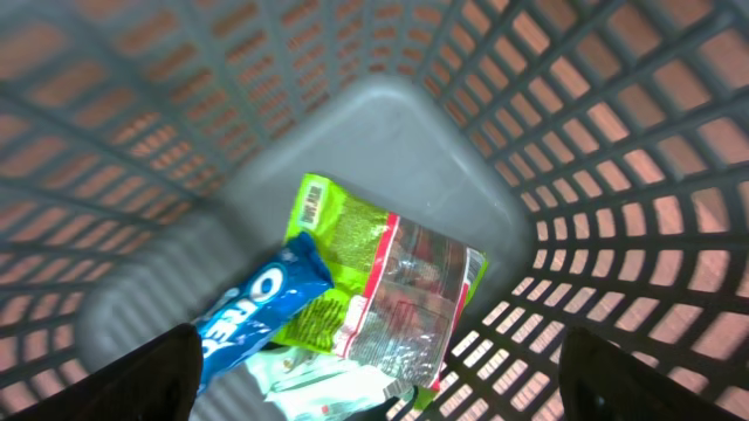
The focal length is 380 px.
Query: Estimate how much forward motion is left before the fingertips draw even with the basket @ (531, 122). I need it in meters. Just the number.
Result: 0.199
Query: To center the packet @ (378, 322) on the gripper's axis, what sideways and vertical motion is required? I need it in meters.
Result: right by 0.002, down by 0.130
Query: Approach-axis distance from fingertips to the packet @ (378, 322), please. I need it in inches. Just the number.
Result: 6.0
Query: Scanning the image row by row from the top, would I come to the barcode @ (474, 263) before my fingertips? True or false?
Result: True
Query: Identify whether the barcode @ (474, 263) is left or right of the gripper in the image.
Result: right
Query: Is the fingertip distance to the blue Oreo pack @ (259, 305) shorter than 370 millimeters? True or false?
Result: True
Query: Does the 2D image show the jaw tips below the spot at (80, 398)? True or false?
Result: False
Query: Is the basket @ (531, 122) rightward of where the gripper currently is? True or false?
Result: True
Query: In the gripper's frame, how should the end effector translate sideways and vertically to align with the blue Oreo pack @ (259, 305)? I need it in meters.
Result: left by 0.084, down by 0.110
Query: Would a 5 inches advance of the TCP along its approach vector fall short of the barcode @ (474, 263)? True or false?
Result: True
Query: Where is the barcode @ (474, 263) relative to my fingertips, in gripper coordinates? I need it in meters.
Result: right by 0.084, down by 0.110, forward by 0.201
